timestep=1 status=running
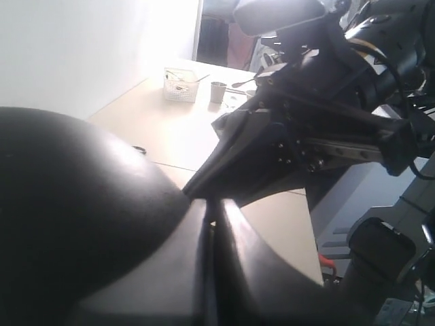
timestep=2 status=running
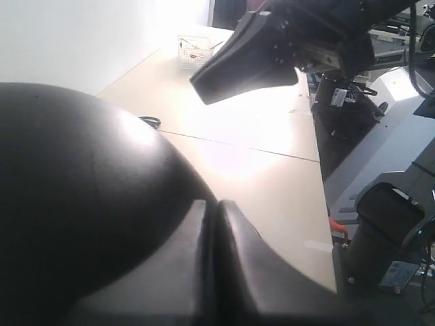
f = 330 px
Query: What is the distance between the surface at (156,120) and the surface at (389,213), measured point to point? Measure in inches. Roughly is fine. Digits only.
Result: 23
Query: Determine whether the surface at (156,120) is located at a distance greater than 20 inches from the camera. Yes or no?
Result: Yes.
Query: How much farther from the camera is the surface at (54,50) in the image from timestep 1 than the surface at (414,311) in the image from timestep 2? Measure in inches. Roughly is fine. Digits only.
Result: 9
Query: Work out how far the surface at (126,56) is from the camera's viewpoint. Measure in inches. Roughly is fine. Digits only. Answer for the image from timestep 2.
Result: 44
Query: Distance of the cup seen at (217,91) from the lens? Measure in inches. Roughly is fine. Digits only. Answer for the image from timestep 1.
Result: 49
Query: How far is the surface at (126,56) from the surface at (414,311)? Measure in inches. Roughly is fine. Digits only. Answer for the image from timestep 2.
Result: 40
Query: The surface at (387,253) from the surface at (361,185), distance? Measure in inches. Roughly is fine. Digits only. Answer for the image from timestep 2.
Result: 44
